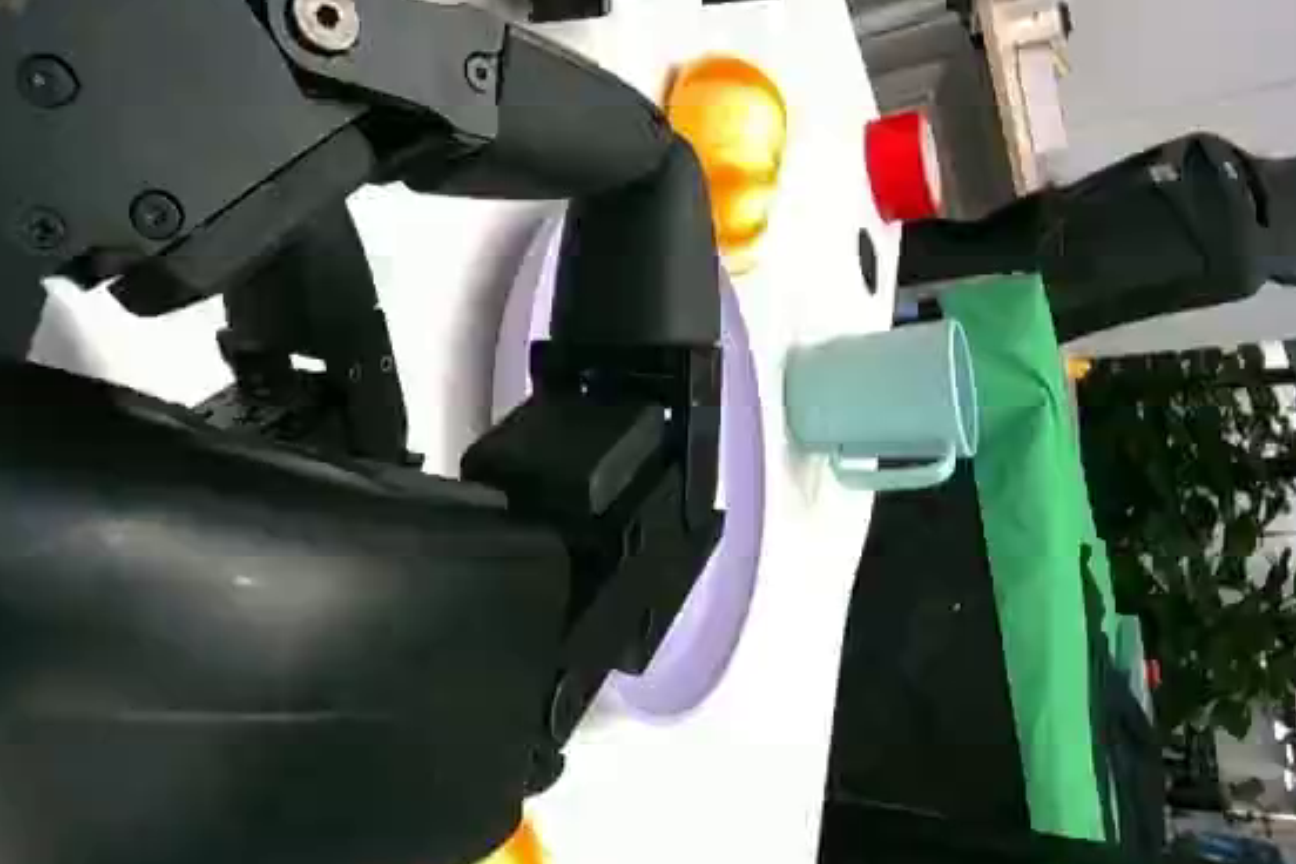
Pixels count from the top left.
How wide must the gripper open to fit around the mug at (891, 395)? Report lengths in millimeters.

about 111 mm

